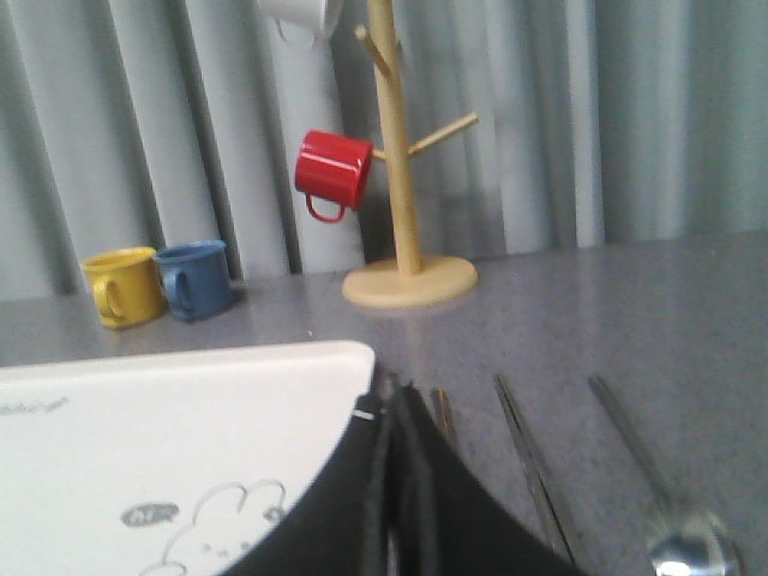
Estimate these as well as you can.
Operator: Suppose the spoon handle @ (615, 411) is centered in the frame; which way should the camera turn to center the red mug @ (334, 162) instead, right or left?
A: right
B: left
Robot: B
Operator: Would it be a mistake to say the red mug @ (334, 162) is farther from the camera than the spoon handle @ (615, 411)?
A: no
B: yes
Robot: A
Operator: Considering only the red mug @ (334, 162) and the spoon handle @ (615, 411), is the spoon handle @ (615, 411) in the background or the foreground?
A: the foreground
B: the background
Robot: A
Operator: Seen from the camera, does reaching the red mug @ (334, 162) from its right put the hand between the spoon handle @ (615, 411) and the red mug @ (334, 162)?
A: yes
B: no
Robot: A
